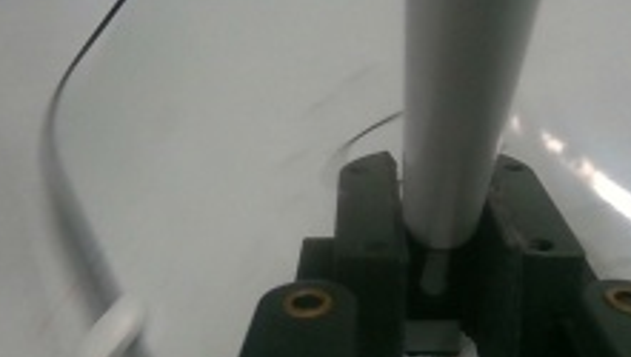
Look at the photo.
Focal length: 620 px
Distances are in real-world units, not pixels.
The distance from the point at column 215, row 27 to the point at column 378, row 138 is 0.08 m.
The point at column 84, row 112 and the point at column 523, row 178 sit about 0.17 m from each other.
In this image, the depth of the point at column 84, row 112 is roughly 0.23 m.
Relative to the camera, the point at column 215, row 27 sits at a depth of 0.20 m.
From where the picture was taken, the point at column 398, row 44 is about 0.15 m away.
